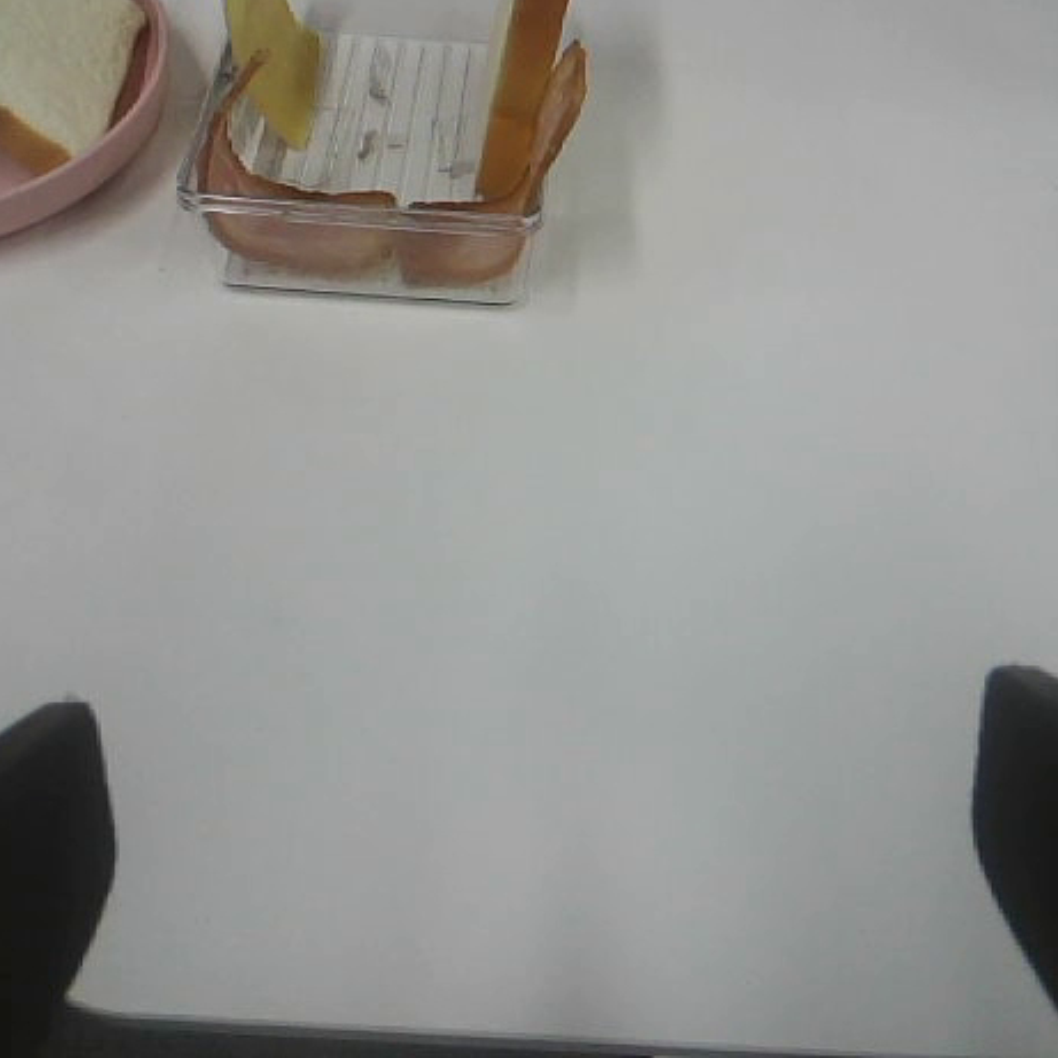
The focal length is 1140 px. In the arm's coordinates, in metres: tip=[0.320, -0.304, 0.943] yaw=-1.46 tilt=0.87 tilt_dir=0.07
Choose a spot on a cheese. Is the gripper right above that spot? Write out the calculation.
Cheese: pixel (274, 58)
Where the gripper would land: (466, 971)
Offset right in the picture ≈ -0.087 m
Offset up in the picture ≈ 0.357 m
Picture right, in the arm's axes = (cos(yaw), sin(yaw)) = (cos(-1.46), sin(-1.46)) = (0.111, -0.994)
Picture up, in the arm's axes = (-sin(yaw), cos(yaw)) = (0.994, 0.111)
Move = offset right × picture right + offset up × picture up = -0.087 × (0.111, -0.994) + 0.357 × (0.994, 0.111) = (0.345, 0.126) m
New position = tip + move = (0.320, -0.304) + (0.345, 0.126) = (0.665, -0.178) m
Length of the move = √(0.345² + 0.126²) = 0.367 m
Lined up (within 0.02 m)? 0.367 ≥ 0.02, so no
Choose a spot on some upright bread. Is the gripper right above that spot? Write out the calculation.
Upright bread: pixel (531, 37)
Where the gripper would land: (466, 971)
Offset right in the picture ≈ 0.016 m
Offset up in the picture ≈ 0.307 m
Picture right, in the arm's axes = (cos(yaw), sin(yaw)) = (cos(-1.46), sin(-1.46)) = (0.111, -0.994)
Picture up, in the arm's axes = (-sin(yaw), cos(yaw)) = (0.994, 0.111)
Move = offset right × picture right + offset up × picture up = 0.016 × (0.111, -0.994) + 0.307 × (0.994, 0.111) = (0.307, 0.018) m
New position = tip + move = (0.320, -0.304) + (0.307, 0.018) = (0.627, -0.286) m
Length of the move = √(0.307² + 0.018²) = 0.308 m
Lined up (within 0.02 m)? 0.308 ≥ 0.02, so no
